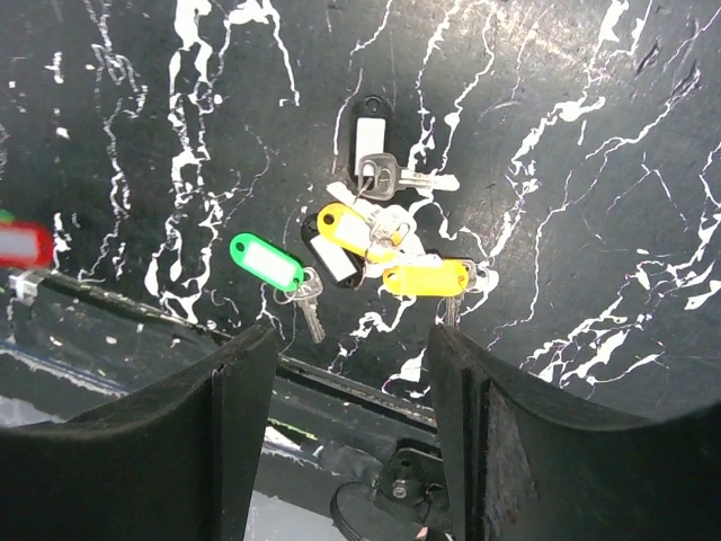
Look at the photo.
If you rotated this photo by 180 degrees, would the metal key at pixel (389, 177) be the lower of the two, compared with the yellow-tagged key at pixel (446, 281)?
yes

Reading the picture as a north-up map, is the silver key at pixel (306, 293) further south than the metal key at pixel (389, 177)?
yes

